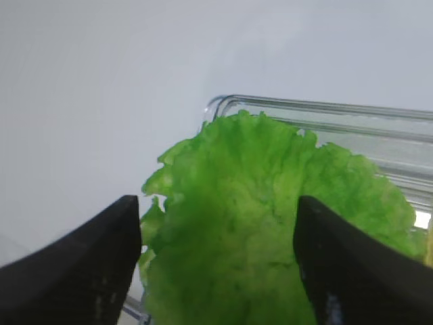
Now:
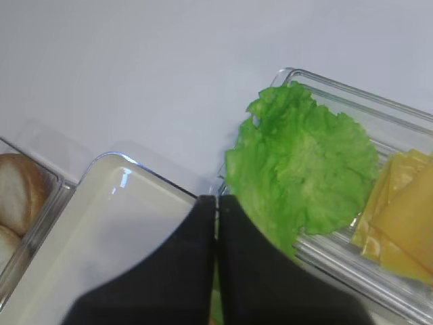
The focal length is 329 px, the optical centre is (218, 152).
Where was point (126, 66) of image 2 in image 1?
[58, 135]
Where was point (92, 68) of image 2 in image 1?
[24, 147]
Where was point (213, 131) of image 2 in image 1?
hidden
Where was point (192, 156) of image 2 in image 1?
hidden
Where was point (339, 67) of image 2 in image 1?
[315, 68]
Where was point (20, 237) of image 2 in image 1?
out of view
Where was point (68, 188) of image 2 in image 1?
out of view
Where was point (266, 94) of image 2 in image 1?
[176, 154]
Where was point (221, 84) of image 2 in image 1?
[164, 132]
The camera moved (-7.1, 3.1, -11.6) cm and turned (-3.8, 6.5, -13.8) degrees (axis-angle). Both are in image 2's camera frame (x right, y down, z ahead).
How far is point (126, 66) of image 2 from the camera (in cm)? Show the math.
In image 1: (58, 135)
Lens distortion: small
With the camera's turn undone = (58, 135) rotated by (3.8, -6.5, 13.8) degrees = (20, 66)
Parallax in x = 20 - 126 = -106 px
Pixels from centre = 20 - 218 = -198 px
Depth = (focal length * move right - pixels from centre * move ahead) / parallax = (329 * (-7.1) - (-198) * (-11.6)) / (-106) = (-2335.9 - 2296.8) / (-106) = -4632.7 / (-106) = 43.7 cm
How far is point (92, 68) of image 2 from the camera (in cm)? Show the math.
In image 1: (24, 147)
Lens distortion: small
With the camera's turn undone = (24, 147) rotated by (3.8, -6.5, 13.8) degrees = (-21, 69)
Parallax in x = -21 - 92 = -113 px
Pixels from centre = -21 - 218 = -239 px
Depth = (focal length * move right - pixels from centre * move ahead) / parallax = (329 * (-7.1) - (-239) * (-11.6)) / (-113) = (-2335.9 - 2772.4) / (-113) = -5108.3 / (-113) = 45.2 cm
